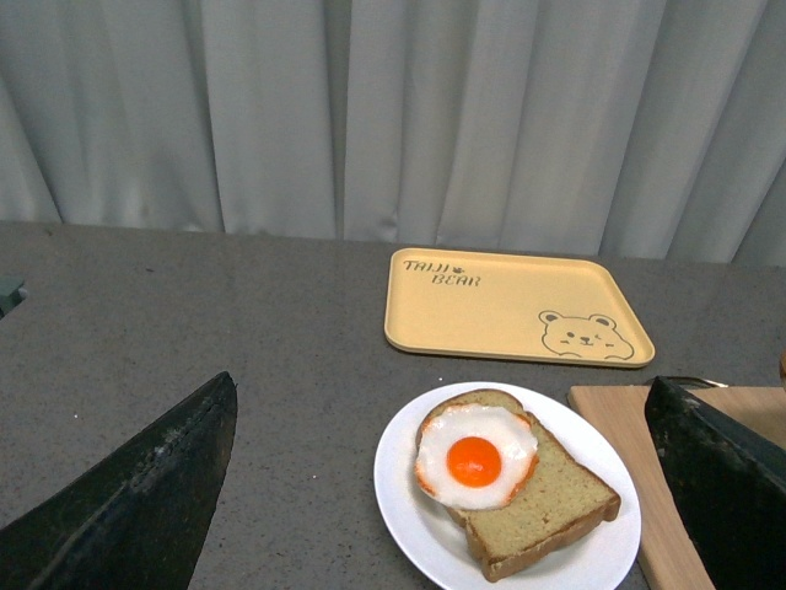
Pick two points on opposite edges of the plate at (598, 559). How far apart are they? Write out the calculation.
True size ≈ 20.2 cm
Edge pixels: (375, 486), (633, 486)
Size in pixels = 633 − 375 = 258 px
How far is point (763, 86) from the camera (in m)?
0.64
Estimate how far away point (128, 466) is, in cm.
7.0
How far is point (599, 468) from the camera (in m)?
0.39
